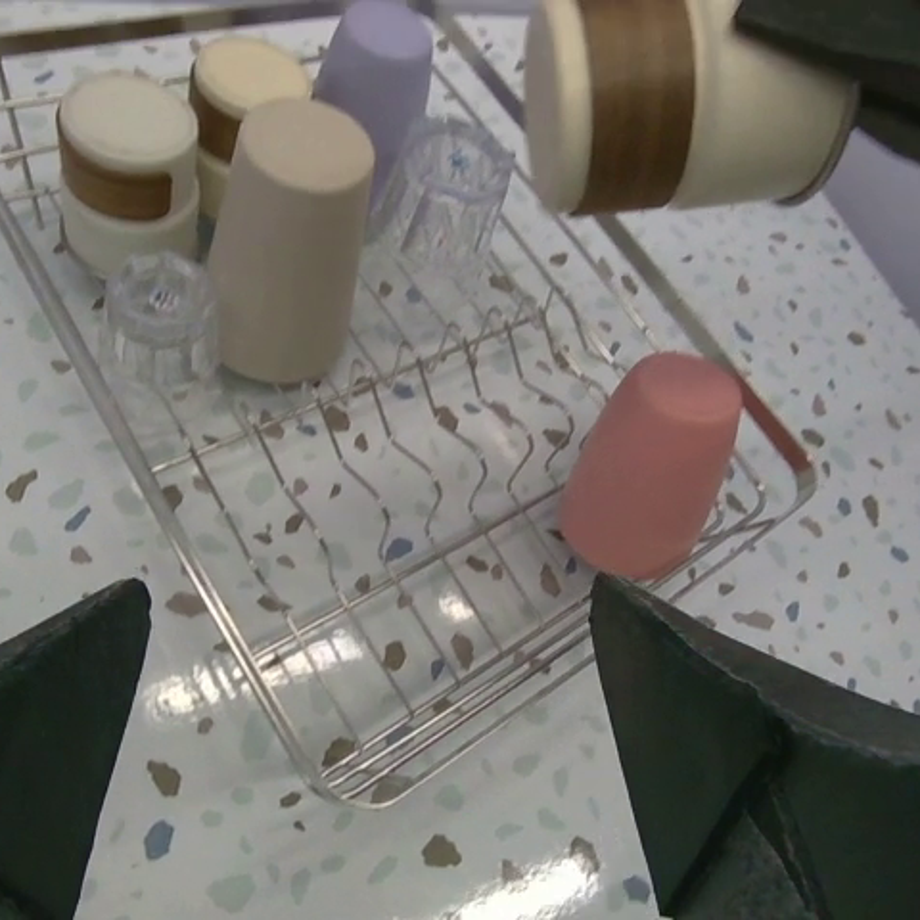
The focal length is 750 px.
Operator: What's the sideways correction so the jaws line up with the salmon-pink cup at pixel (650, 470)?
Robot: 0.122 metres to the right
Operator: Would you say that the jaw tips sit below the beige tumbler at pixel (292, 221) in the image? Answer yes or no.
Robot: yes
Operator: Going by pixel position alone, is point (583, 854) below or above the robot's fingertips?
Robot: below
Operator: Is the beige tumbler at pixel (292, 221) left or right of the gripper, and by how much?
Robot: 0.043 metres to the left
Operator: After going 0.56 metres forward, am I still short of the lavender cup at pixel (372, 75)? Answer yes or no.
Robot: no
